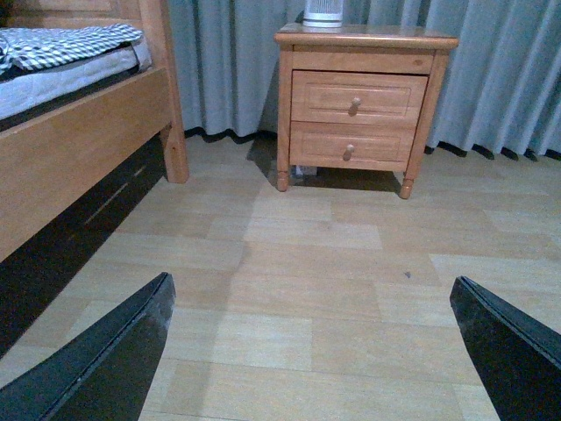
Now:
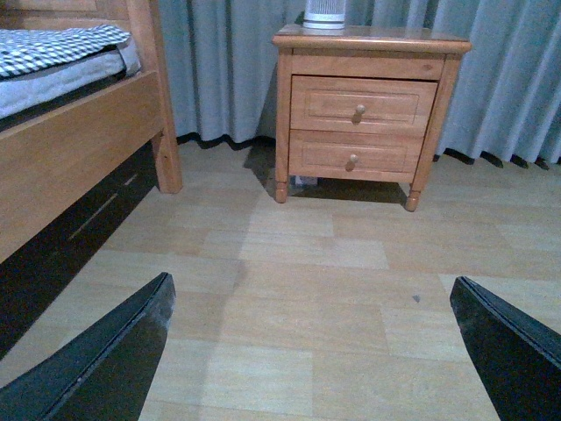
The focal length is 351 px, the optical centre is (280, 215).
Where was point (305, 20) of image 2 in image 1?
[305, 19]
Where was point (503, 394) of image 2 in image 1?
on the gripper
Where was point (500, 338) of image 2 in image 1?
on the gripper
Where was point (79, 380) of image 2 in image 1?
on the gripper
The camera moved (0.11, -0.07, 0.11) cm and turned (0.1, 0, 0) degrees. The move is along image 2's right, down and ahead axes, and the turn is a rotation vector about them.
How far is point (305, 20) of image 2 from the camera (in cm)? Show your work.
Same point in image 1: (305, 19)
Lens distortion: small
Corrected for the turn = (305, 19) rotated by (-0.1, 0, 0) degrees = (305, 20)
Parallax in x = 305 - 305 = 0 px, too small to triangulate
Depth ≈ 94.5 cm
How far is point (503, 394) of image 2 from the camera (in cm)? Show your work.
Same point in image 1: it moves with the camera, so can't triangulate
Depth ≈ 8.1 cm
